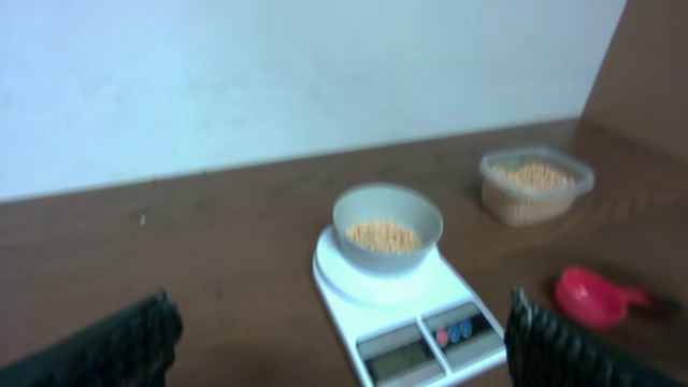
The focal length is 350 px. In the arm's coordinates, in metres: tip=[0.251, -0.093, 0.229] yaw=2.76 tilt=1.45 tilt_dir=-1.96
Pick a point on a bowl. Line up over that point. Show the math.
Bowl: pixel (378, 200)
Spot straight below the gripper: below the picture
Offset right in the picture ≈ 0.050 m
Offset up in the picture ≈ 0.296 m
Picture right, in the arm's axes = (cos(yaw), sin(yaw)) = (cos(2.76), sin(2.76)) = (-0.928, 0.372)
Picture up, in the arm's axes = (-sin(yaw), cos(yaw)) = (-0.372, -0.928)
Move = offset right × picture right + offset up × picture up = 0.050 × (-0.928, 0.372) + 0.296 × (-0.372, -0.928) = (-0.157, -0.256) m
Goal = tip + move = (0.251, -0.093) + (-0.157, -0.256) = (0.094, -0.349) m
Length of the move = √((-0.157)² + (-0.256)²) = 0.300 m
Lined up already (within 0.02 m)? 0.300 ≥ 0.02, so no
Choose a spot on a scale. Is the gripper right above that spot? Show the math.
Scale: pixel (421, 332)
Spot straight below the gripper: below the picture
Offset right in the picture ≈ 0.085 m
Offset up in the picture ≈ 0.147 m
Picture right, in the arm's axes = (cos(yaw), sin(yaw)) = (cos(2.76), sin(2.76)) = (-0.928, 0.372)
Picture up, in the arm's axes = (-sin(yaw), cos(yaw)) = (-0.372, -0.928)
Move = offset right × picture right + offset up × picture up = 0.085 × (-0.928, 0.372) + 0.147 × (-0.372, -0.928) = (-0.134, -0.105) m
Goal = tip + move = (0.251, -0.093) + (-0.134, -0.105) = (0.117, -0.198) m
Length of the move = √((-0.134)² + (-0.105)²) = 0.170 m
Lined up (within 0.02 m)? 0.170 ≥ 0.02, so no
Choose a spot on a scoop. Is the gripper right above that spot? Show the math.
Scoop: pixel (593, 299)
Spot straight below the gripper: below the picture
Offset right in the picture ≈ 0.292 m
Offset up in the picture ≈ 0.200 m
Picture right, in the arm's axes = (cos(yaw), sin(yaw)) = (cos(2.76), sin(2.76)) = (-0.928, 0.372)
Picture up, in the arm's axes = (-sin(yaw), cos(yaw)) = (-0.372, -0.928)
Move = offset right × picture right + offset up × picture up = 0.292 × (-0.928, 0.372) + 0.200 × (-0.372, -0.928) = (-0.345, -0.077) m
Goal = tip + move = (0.251, -0.093) + (-0.345, -0.077) = (-0.094, -0.170) m
Length of the move = √((-0.345)² + (-0.077)²) = 0.353 m
Lined up (within 0.02 m)? 0.353 ≥ 0.02, so no
